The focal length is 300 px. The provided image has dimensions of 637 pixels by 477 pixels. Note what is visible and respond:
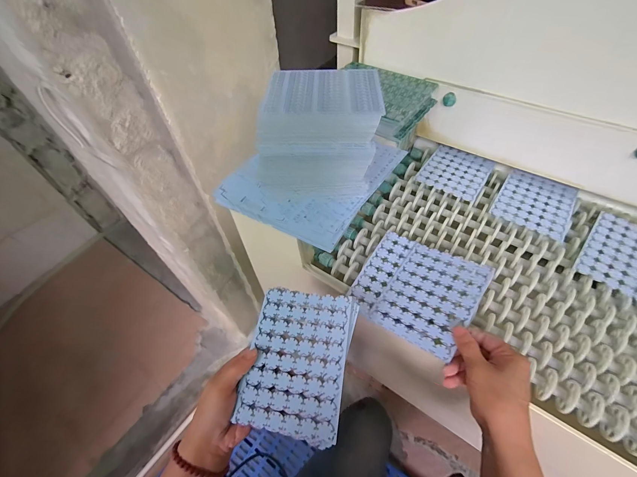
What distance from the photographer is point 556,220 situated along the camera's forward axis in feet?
1.658

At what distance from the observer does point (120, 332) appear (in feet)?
4.607

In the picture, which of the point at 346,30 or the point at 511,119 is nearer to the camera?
the point at 511,119

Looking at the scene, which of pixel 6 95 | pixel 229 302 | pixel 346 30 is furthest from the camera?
pixel 6 95

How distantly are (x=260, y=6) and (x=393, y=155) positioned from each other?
0.489 m

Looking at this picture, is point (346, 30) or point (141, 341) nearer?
point (346, 30)

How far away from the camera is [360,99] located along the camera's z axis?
33.7cm

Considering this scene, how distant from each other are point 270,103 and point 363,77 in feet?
0.409

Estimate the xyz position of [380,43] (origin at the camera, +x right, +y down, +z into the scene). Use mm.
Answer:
(120, -380, 576)

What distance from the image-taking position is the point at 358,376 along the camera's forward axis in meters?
1.183

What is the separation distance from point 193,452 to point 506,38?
0.725 m

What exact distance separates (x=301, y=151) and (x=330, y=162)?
0.038m

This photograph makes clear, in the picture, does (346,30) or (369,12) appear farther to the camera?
(346,30)

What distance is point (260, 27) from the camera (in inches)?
26.44

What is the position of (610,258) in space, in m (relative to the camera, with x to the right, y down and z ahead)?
(0.450, 0.031, 0.457)

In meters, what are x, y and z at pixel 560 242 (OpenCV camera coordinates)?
(0.396, 0.006, 0.486)

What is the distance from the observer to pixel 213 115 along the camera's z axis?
65.5 centimetres

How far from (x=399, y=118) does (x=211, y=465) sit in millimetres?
539

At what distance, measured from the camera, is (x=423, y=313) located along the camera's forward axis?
15.62 inches

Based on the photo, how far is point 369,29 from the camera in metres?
0.573

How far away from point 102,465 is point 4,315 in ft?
2.999

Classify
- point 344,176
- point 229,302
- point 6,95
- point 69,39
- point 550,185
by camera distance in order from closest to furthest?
point 344,176, point 69,39, point 550,185, point 229,302, point 6,95

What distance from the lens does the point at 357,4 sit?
23.27 inches
